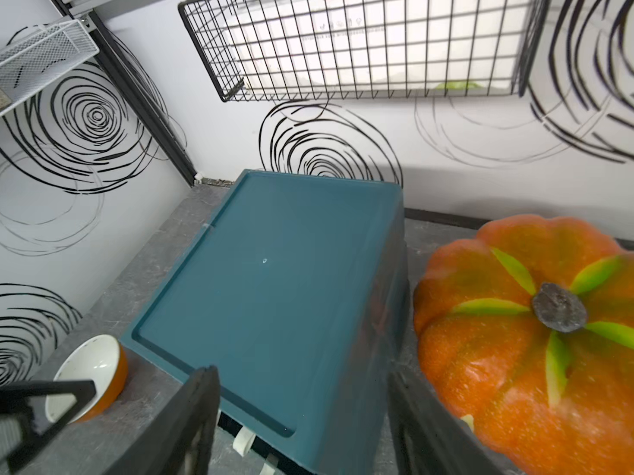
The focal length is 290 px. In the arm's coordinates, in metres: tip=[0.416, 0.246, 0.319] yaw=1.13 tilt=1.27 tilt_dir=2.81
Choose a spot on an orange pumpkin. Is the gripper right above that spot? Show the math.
Orange pumpkin: at (569, 338)
Spot straight below the gripper: (358, 436)
Gap right in the image: about 0.159 m
Gap up in the image: about 0.068 m
Image right, in the arm's axes = (cos(yaw), sin(yaw)) = (cos(1.13), sin(1.13)) = (0.427, 0.904)
Image up, in the arm's axes = (-sin(yaw), cos(yaw)) = (-0.904, 0.427)
Move = gap right * image right + gap up * image up = 0.159 * (0.427, 0.904) + 0.068 * (-0.904, 0.427) = (0.006, 0.173) m
New position = tip + move = (0.416, 0.246) + (0.006, 0.173) = (0.422, 0.419) m
Length of the move = sqrt(0.006^2 + 0.173^2) = 0.173 m
Lined up (within 0.02 m)? 0.173 >= 0.02, so no
